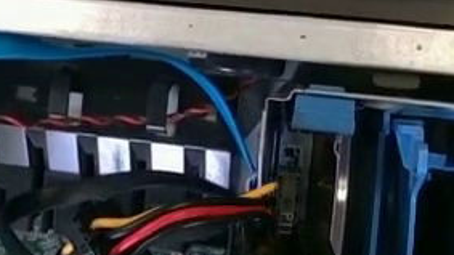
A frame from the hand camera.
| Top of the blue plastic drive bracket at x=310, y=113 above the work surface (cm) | 16.2 |
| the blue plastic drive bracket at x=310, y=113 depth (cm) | 16.5 |
